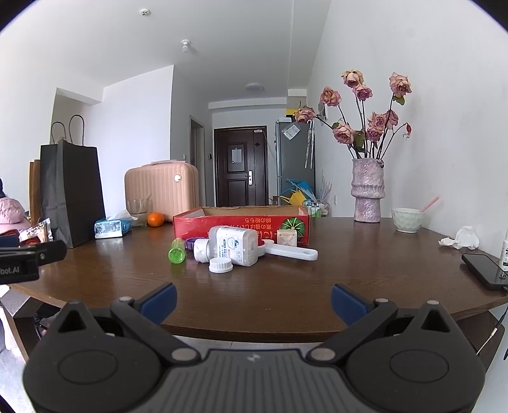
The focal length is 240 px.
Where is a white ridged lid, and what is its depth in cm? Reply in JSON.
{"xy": [219, 266], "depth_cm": 39.1}
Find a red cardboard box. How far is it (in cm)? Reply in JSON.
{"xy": [194, 222], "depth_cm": 56.0}
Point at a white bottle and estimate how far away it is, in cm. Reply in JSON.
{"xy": [233, 243], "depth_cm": 41.1}
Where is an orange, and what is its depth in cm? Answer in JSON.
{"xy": [156, 218], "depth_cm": 82.5}
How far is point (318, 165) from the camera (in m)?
3.06
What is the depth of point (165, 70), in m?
2.71
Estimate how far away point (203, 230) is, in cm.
56.1
